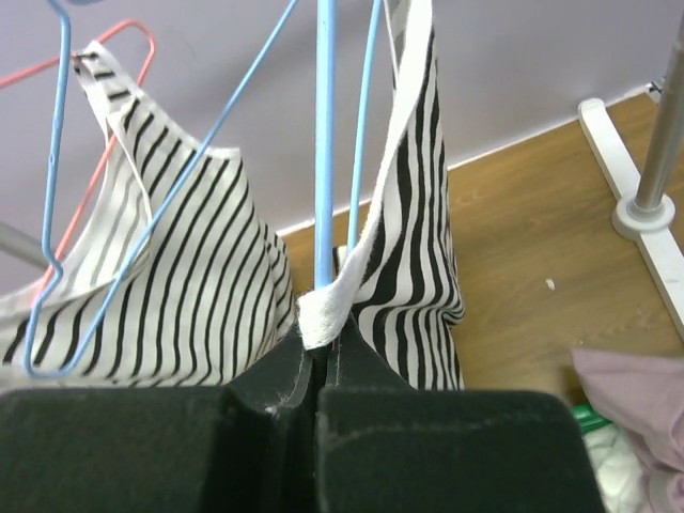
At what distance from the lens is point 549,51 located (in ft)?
1.675

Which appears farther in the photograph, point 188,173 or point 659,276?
point 659,276

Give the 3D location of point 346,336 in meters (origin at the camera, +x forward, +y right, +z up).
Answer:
(0.111, 0.001, -0.020)

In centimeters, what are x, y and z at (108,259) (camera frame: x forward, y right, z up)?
(35.6, -20.2, 0.0)

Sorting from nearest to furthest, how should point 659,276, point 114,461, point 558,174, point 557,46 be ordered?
point 114,461, point 659,276, point 557,46, point 558,174

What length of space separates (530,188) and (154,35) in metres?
0.491

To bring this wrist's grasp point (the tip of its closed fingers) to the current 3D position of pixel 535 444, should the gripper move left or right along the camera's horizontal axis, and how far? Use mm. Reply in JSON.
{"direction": "right", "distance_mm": 20}

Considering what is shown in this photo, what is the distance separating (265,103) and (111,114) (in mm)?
190

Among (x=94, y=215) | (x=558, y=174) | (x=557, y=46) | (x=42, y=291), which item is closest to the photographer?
(x=42, y=291)

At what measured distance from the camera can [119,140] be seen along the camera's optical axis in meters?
0.366

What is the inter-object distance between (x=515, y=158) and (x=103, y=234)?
20.96 inches

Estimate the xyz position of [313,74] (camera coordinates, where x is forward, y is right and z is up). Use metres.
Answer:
(0.485, -0.036, 0.214)

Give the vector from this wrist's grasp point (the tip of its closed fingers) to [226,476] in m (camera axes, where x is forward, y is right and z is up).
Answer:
(-0.110, -0.005, -0.001)

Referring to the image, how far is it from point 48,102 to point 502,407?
57.8 centimetres

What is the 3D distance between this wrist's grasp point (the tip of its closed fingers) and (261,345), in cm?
37.3

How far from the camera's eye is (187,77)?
1.515 ft

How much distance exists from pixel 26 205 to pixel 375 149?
1.609 feet

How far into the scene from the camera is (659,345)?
0.439 meters

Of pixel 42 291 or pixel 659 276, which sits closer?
pixel 42 291

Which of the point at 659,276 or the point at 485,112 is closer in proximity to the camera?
the point at 659,276

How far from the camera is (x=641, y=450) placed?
38.1 centimetres

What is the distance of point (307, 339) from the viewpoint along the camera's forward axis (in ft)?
0.346

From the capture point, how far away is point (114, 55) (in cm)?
42.5

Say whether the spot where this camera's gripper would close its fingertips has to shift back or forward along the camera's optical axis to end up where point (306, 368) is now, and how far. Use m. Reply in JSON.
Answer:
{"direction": "back", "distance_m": 0.060}

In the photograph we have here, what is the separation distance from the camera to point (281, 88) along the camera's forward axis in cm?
49.3

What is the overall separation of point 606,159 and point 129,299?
22.59 inches

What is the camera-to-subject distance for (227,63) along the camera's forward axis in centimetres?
45.7
